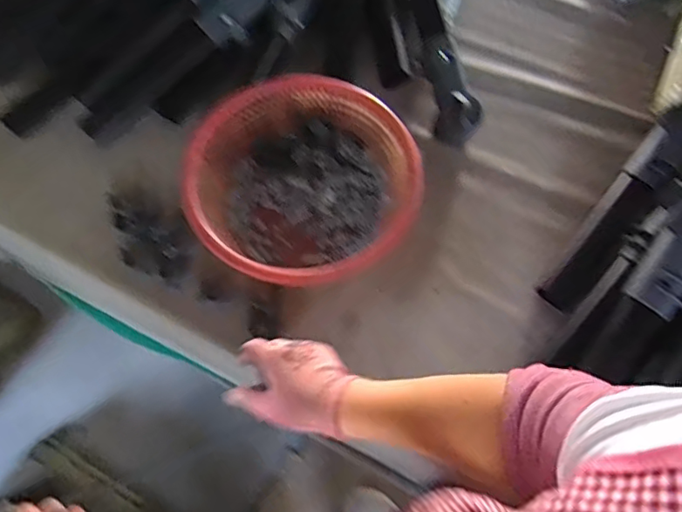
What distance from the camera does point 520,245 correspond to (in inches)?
30.61

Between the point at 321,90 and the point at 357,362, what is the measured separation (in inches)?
15.13

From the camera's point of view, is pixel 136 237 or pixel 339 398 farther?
pixel 136 237

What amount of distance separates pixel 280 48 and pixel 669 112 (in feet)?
2.042

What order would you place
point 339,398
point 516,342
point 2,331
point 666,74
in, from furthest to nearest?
point 2,331 → point 666,74 → point 516,342 → point 339,398

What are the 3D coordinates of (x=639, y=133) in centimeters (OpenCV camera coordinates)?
(46.2, -19.2, 80.4)

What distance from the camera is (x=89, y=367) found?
1.432 meters

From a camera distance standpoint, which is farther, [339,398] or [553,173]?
[553,173]

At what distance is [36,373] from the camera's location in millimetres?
1379

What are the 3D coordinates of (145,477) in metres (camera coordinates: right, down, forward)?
(-0.472, 0.528, 1.378)

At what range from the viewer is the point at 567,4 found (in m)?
0.965

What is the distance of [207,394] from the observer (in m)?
1.446

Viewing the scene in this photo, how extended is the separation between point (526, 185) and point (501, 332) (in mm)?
240

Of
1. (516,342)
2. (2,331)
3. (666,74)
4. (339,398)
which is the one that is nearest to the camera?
(339,398)

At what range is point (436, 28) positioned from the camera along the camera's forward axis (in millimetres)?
804

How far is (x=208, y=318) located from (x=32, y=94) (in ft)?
1.527

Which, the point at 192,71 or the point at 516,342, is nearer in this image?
the point at 516,342

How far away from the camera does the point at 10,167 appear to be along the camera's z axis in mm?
792

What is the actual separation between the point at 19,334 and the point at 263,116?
3.326 ft

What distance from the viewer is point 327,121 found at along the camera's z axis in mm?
776

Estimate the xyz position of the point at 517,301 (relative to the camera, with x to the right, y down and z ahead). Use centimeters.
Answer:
(24.1, 5.8, 73.7)

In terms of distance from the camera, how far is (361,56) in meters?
0.829

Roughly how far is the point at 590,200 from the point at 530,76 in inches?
10.18
